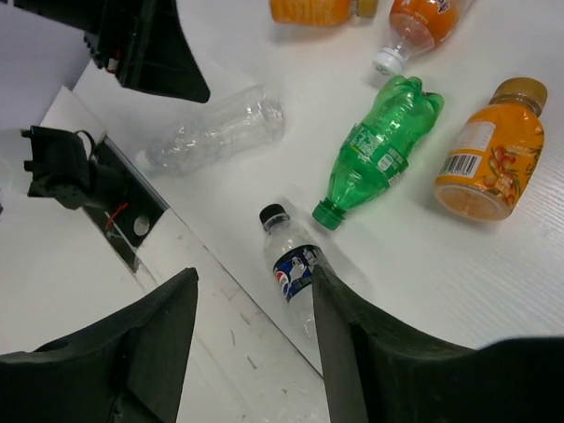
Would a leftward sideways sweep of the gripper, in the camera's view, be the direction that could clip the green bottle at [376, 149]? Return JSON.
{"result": "no"}
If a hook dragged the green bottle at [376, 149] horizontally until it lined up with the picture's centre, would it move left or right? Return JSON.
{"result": "left"}
